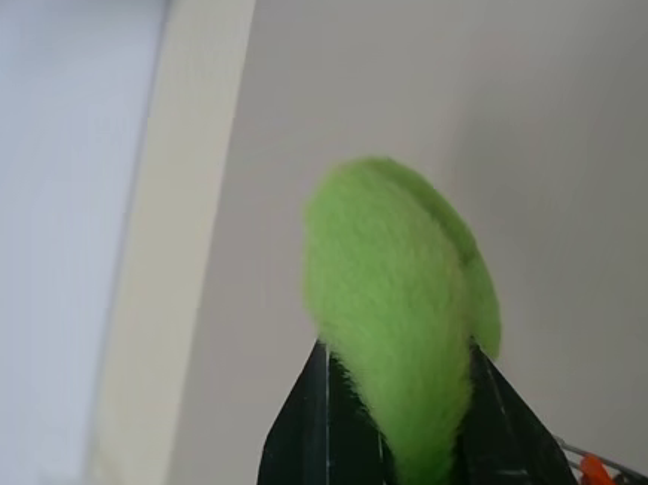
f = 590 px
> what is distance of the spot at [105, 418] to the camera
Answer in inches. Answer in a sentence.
The spot at [105, 418] appears at a camera distance of 20.1 inches.
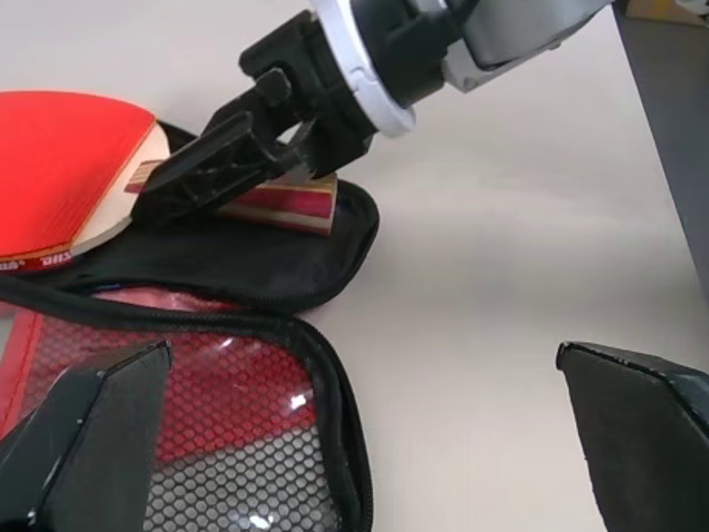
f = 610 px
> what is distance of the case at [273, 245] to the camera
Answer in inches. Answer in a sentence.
The case at [273, 245] appears at a camera distance of 10.7 inches.
